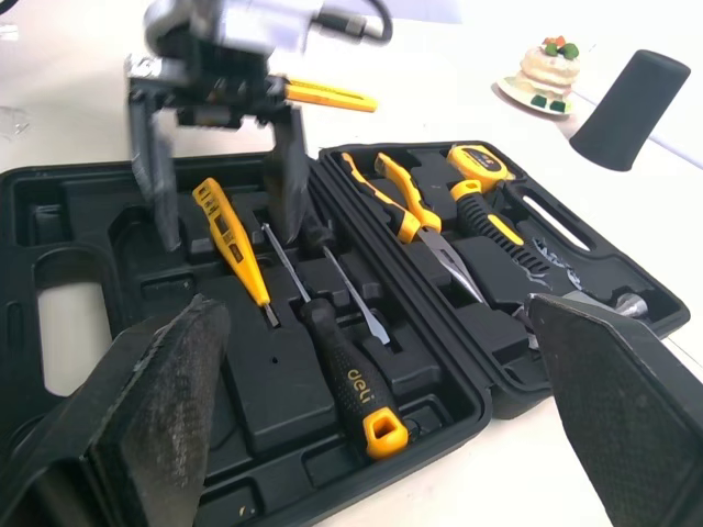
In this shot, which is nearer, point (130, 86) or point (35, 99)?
point (130, 86)

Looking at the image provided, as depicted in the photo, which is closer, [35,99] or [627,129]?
[35,99]

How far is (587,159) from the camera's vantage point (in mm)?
510

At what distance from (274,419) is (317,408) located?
0.77 inches

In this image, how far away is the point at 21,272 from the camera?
19.0 centimetres

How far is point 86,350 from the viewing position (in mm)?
193

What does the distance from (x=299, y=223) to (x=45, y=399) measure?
0.490 feet

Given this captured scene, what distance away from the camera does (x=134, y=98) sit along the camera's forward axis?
8.09 inches

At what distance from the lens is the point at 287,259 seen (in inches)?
9.80

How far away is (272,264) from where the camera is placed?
24.6cm

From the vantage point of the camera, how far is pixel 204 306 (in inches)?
3.43

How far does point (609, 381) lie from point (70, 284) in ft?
0.774

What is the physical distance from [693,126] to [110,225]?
72.3 centimetres

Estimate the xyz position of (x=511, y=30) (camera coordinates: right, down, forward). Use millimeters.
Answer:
(290, -430, 768)

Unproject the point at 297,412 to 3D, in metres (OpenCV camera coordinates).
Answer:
(-0.023, 0.062, 0.182)

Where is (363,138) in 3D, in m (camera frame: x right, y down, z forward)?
(0.011, -0.123, 0.412)

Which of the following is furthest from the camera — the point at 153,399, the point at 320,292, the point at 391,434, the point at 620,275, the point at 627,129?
the point at 627,129

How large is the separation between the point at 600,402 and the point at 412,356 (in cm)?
14.5

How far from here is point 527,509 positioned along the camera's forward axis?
0.185 m

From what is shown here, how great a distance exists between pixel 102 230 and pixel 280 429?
0.143 meters

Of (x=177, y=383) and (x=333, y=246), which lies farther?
(x=333, y=246)

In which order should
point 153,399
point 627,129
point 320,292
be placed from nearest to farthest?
1. point 153,399
2. point 320,292
3. point 627,129

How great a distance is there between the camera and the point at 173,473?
6.6cm
